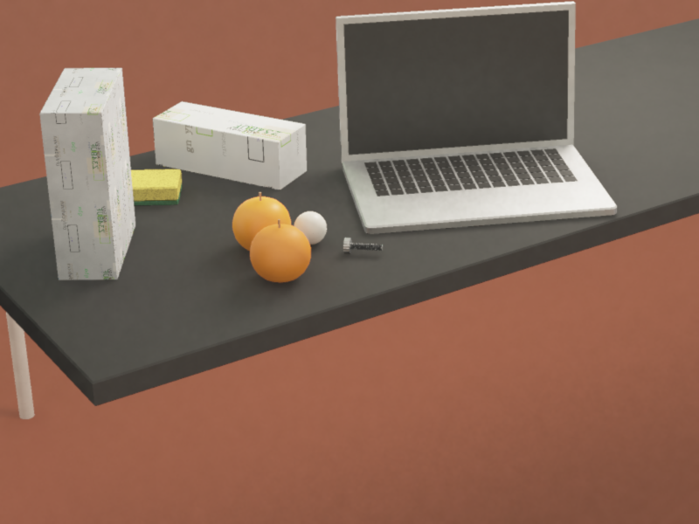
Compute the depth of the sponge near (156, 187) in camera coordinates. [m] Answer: 2.03 m
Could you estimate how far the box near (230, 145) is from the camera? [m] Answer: 2.09 m
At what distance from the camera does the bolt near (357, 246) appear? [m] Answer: 1.90 m
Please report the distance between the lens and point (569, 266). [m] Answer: 3.59 m
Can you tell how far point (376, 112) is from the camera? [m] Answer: 2.11 m
